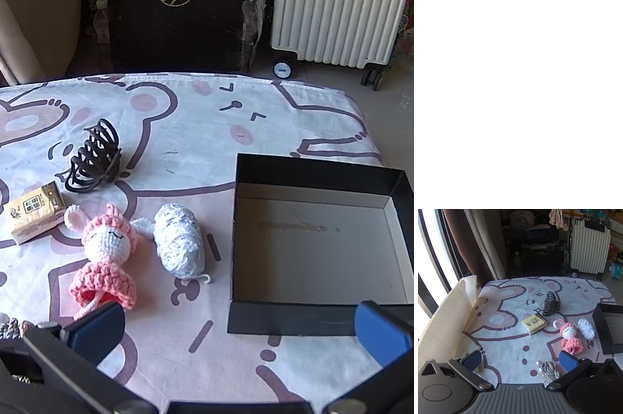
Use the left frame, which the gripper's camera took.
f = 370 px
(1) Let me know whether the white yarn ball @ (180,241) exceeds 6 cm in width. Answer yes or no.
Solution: No.
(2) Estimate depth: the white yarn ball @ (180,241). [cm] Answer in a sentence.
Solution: The depth of the white yarn ball @ (180,241) is 35.0 cm.
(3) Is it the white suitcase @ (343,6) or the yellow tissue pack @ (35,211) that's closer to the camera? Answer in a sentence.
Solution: From the camera's viewpoint, the closer of the white suitcase @ (343,6) and the yellow tissue pack @ (35,211) is the yellow tissue pack.
